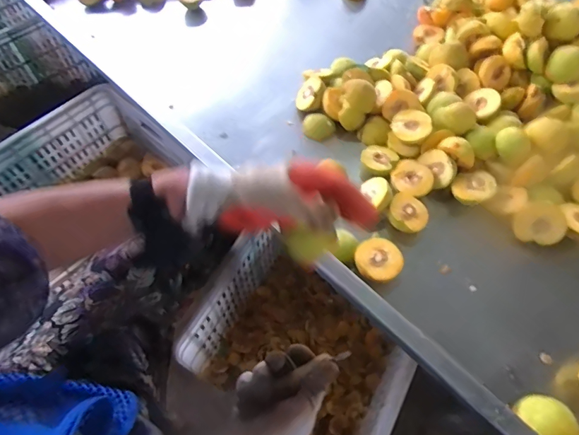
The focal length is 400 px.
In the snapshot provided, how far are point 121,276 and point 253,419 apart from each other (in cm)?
23.6

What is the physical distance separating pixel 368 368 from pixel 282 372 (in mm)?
456

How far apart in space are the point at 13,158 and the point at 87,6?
0.39m

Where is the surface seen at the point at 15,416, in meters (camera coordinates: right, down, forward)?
(-0.204, 0.148, 0.296)

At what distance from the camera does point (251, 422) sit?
0.42 m

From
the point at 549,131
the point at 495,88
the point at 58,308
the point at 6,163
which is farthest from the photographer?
the point at 6,163

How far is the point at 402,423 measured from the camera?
836 mm

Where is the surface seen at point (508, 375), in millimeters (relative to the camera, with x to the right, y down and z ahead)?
(267, 193, 503)

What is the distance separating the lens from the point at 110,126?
1.05 meters

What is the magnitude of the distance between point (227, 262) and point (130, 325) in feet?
0.76

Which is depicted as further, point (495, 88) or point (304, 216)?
point (495, 88)

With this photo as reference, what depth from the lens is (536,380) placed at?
19.94 inches

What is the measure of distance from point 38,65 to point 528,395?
1.49m

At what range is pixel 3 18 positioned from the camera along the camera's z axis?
1.39 metres

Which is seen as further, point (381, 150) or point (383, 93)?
point (383, 93)

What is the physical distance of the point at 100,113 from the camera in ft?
3.30

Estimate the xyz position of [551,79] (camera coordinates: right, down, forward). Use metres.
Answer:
(0.444, -0.234, 0.700)

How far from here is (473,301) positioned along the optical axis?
0.55 meters

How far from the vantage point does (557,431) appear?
0.45m

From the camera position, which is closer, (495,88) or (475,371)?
(475,371)

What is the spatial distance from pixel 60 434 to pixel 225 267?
454mm

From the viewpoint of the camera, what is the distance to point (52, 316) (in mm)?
495

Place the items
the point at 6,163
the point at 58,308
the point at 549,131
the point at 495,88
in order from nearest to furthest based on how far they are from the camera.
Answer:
the point at 58,308 → the point at 549,131 → the point at 495,88 → the point at 6,163
